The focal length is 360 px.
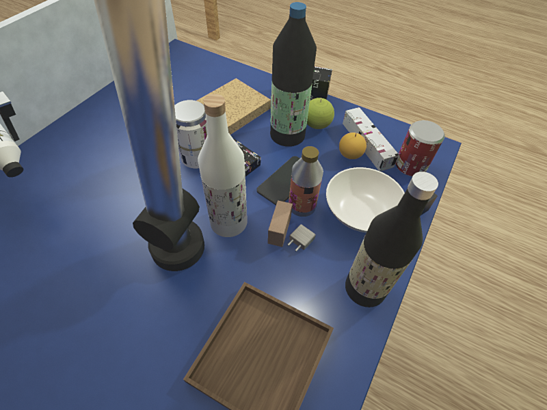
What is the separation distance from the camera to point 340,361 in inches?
23.27

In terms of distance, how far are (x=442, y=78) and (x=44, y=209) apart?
2.446 metres

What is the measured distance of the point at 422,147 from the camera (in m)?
0.763

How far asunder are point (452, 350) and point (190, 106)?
127.3cm

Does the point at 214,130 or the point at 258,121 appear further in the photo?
the point at 258,121

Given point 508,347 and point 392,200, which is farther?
point 508,347

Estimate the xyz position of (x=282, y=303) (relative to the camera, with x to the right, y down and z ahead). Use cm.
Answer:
(1.5, 16.9, 62.7)

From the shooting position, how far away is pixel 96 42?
92.7 cm

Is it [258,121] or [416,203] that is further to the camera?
[258,121]

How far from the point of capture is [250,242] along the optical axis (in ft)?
2.361

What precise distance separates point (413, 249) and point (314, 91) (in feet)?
1.915

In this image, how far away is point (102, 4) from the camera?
299 millimetres

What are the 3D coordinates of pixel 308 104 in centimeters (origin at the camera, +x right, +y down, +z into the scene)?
(7.7, -22.5, 81.4)

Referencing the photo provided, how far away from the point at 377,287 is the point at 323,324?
110 millimetres

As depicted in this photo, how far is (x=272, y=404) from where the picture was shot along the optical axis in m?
0.548

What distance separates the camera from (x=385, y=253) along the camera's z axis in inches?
19.85

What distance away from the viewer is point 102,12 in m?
0.306
